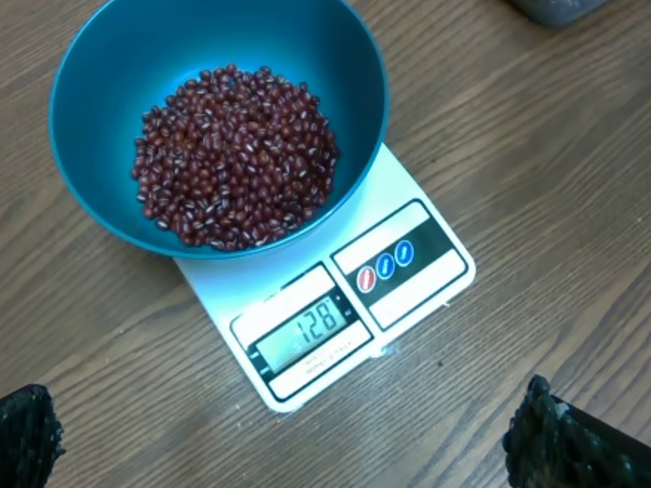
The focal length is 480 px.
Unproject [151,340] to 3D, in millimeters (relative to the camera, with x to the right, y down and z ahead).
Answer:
(-110, 61, 298)

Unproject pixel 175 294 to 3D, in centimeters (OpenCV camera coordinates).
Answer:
(-9.8, 3.3, 30.8)

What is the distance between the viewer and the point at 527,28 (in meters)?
0.374

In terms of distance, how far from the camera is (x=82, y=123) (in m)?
0.249

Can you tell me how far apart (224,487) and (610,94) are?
0.373 m

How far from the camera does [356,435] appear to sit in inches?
11.31

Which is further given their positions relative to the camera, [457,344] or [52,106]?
[457,344]

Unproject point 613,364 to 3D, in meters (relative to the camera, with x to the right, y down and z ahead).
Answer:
(0.175, 0.074, 0.305)

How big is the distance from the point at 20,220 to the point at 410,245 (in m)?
0.265

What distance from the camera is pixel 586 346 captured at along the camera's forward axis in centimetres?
30.7

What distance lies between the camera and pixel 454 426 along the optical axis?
0.955ft

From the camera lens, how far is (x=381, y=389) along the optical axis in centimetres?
29.6

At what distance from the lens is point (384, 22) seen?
14.68 inches

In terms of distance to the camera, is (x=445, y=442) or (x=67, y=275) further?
(x=67, y=275)

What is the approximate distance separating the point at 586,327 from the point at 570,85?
0.176 meters

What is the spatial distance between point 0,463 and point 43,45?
0.383m

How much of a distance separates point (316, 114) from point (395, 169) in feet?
0.204

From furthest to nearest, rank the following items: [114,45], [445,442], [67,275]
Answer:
[67,275], [445,442], [114,45]

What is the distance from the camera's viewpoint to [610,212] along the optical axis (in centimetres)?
33.3

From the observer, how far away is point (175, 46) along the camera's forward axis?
290mm

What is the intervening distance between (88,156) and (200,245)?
77mm

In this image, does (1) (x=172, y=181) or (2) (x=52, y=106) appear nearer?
(2) (x=52, y=106)

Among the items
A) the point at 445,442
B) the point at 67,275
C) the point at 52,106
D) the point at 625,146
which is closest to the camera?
the point at 52,106
